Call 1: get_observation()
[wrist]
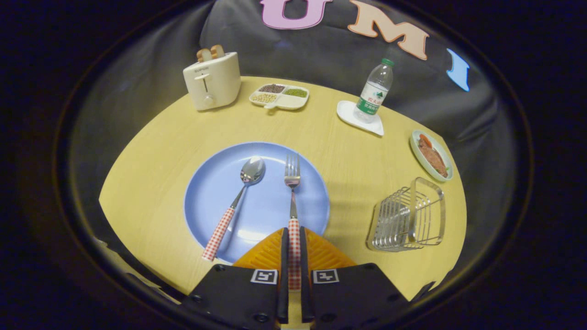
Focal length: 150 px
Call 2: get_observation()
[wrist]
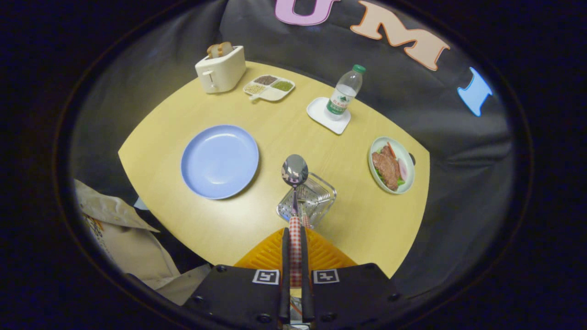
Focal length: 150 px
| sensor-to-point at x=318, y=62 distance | 46cm. |
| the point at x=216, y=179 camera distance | 34cm. |
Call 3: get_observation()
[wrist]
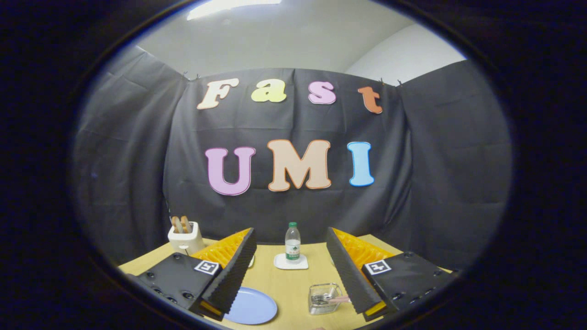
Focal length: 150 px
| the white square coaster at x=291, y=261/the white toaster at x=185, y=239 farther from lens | The white square coaster. |
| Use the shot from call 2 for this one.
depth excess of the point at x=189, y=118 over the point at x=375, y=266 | 34cm. |
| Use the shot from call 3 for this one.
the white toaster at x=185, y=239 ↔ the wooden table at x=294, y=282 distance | 43cm. |
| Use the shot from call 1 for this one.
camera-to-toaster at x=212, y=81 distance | 26cm. |
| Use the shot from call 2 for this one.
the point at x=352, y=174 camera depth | 40cm. |
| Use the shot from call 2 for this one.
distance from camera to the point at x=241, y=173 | 35cm. |
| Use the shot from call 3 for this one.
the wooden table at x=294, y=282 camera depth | 39cm. |
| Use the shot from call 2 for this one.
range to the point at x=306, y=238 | 12cm. |
